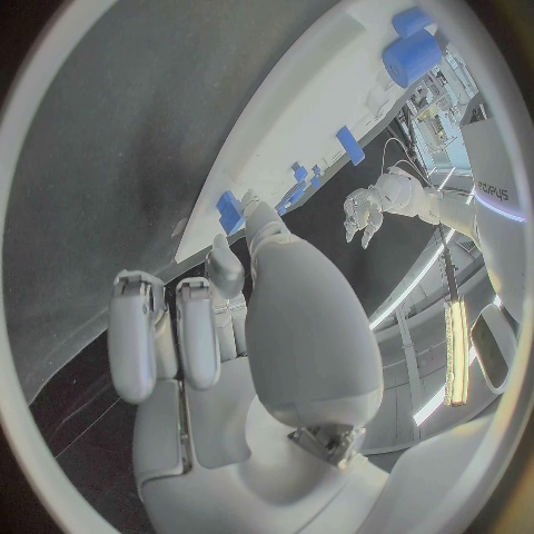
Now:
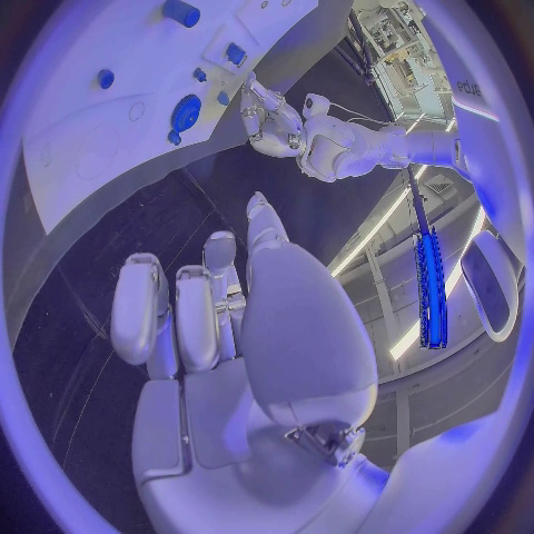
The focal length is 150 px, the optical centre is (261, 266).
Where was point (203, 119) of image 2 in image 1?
hidden
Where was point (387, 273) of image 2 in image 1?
[416, 336]
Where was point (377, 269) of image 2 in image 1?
[406, 332]
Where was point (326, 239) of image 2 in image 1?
[362, 300]
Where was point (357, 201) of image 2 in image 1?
[393, 266]
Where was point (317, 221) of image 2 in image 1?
[355, 283]
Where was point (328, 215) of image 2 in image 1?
[366, 277]
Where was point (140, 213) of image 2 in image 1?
hidden
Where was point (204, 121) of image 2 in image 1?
hidden
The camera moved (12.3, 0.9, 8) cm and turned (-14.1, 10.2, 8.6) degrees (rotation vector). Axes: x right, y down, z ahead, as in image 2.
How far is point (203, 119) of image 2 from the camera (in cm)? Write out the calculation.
Same point in image 1: hidden, so can't triangulate
Depth ≈ 25.4 cm
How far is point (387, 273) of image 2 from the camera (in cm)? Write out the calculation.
Same point in image 1: (416, 336)
Lens distortion: too large to triangulate
Depth ≈ 222.6 cm
